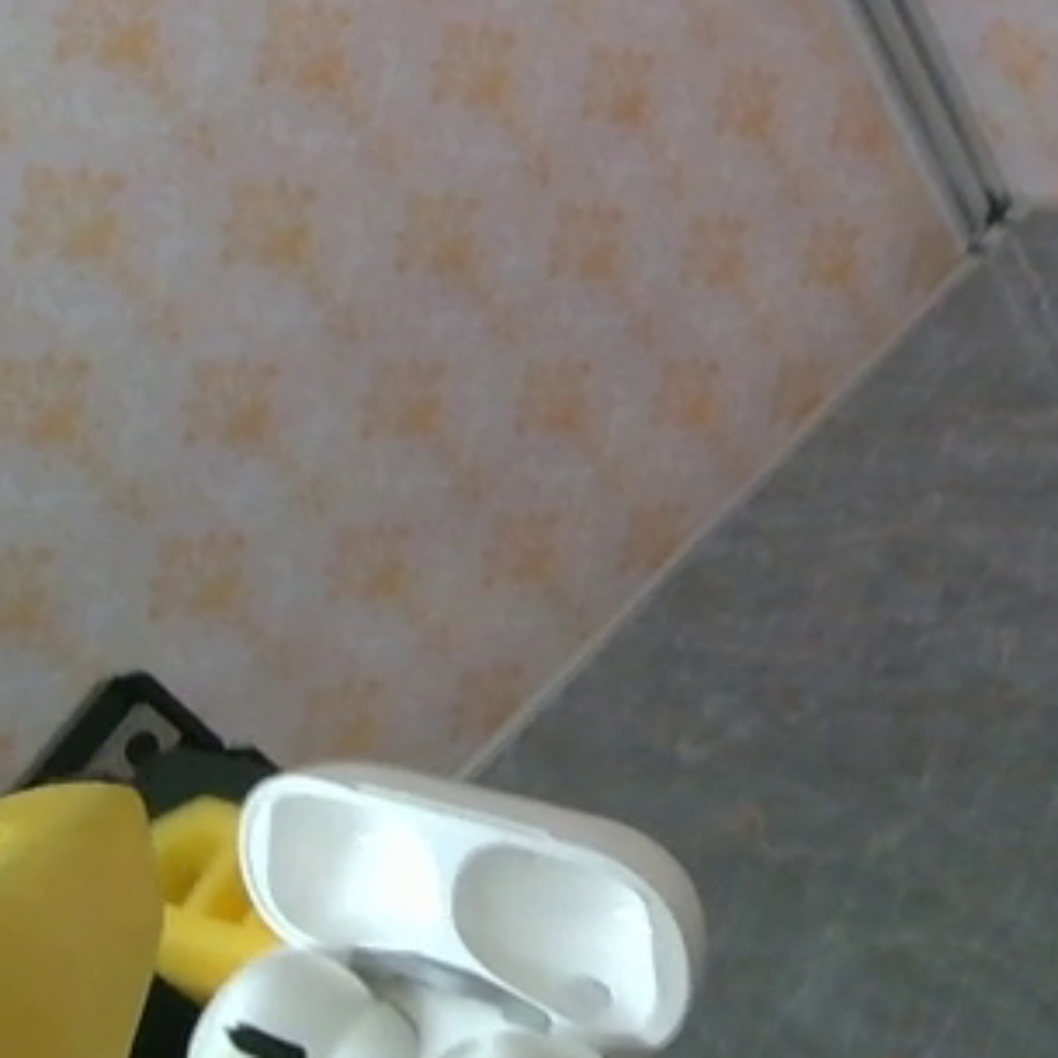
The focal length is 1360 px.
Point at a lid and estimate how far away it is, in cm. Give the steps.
Location: (379, 865)
Endpoints: (444, 973), (503, 795)
Apparent span = √((503 − 444)² + (973 − 795)²) = 188 px
Real span ≈ 2.1 cm
Depth = focal length × real span ÷ apparent span = 1360 × 2.1 ÷ 188 = 15.2 cm
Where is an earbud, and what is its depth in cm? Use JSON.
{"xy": [324, 1049], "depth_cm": 14.9}
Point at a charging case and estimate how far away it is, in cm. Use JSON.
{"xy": [501, 917], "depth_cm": 14.9}
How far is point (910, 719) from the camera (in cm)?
61.2
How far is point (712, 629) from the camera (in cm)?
72.7
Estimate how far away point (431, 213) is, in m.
0.759
